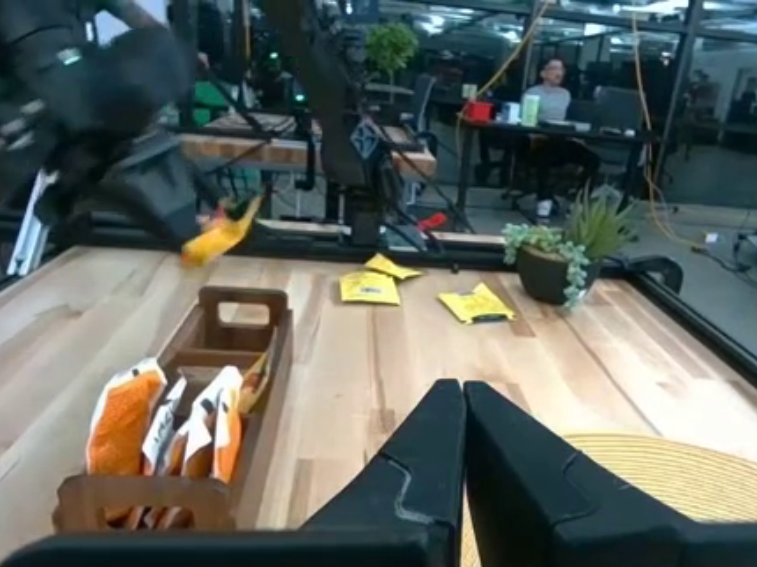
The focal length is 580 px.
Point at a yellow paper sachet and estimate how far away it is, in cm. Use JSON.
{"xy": [368, 287], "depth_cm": 65.3}
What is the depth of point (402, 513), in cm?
6.0
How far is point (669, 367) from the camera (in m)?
0.551
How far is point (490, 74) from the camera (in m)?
4.257
